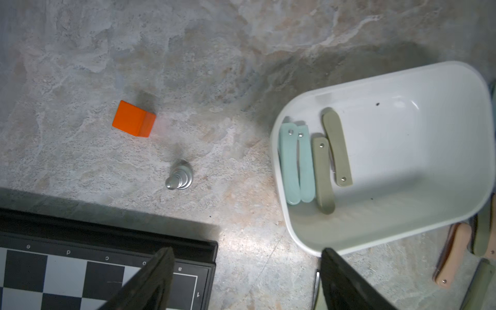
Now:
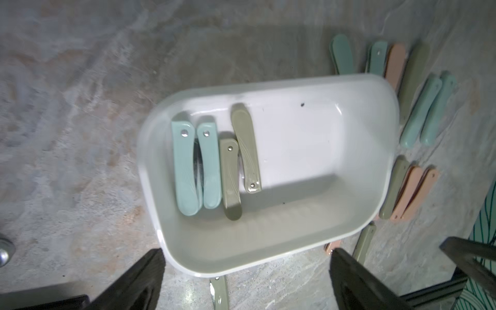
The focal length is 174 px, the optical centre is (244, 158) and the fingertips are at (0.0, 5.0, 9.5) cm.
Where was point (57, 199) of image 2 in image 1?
[234, 149]
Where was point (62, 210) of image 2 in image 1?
[232, 158]
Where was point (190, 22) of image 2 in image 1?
[358, 46]
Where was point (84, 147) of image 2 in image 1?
[264, 114]
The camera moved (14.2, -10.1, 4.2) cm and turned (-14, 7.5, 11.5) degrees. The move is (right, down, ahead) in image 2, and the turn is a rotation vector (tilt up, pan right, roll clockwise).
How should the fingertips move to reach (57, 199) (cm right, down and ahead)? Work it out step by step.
Same point in image 1: (234, 149)
Lens distortion: small
Without the rotation = (234, 149) rotated by (14, -7.5, -11.5) degrees = (204, 109)
Disparity in x = 204 - 57 = 147 px
Pixels from centre = 204 - 244 = -40 px
Depth = (focal length * move right - pixels from centre * move ahead) / disparity = (174 * 14.2 - (-40) * 4.2) / 147 = (2470.8 - (-168)) / 147 = 2638.8 / 147 = 18.0 cm
Right of the camera ~ -19.4 cm
Down from the camera ~ 4.0 cm
Offset = (right, down, depth) - fingertips = (-19.4, 4.0, 18.0) - (0.0, 5.0, 9.5) = (-19.4, -1.0, 8.5) cm
Between the fingers? no
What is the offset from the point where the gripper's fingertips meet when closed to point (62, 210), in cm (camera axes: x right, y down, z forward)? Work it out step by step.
Same point in image 1: (232, 158)
Lens distortion: small
Without the rotation = (232, 158) rotated by (14, -7.5, -11.5) degrees = (204, 119)
Disparity in x = 204 - 62 = 142 px
Pixels from centre = 204 - 244 = -40 px
Depth = (focal length * move right - pixels from centre * move ahead) / disparity = (174 * 14.2 - (-40) * 4.2) / 142 = (2470.8 - (-168)) / 142 = 2638.8 / 142 = 18.6 cm
Right of the camera ~ -19.6 cm
Down from the camera ~ 5.2 cm
Offset = (right, down, depth) - fingertips = (-19.6, 5.2, 18.6) - (0.0, 5.0, 9.5) = (-19.6, 0.2, 9.1) cm
Between the fingers? no
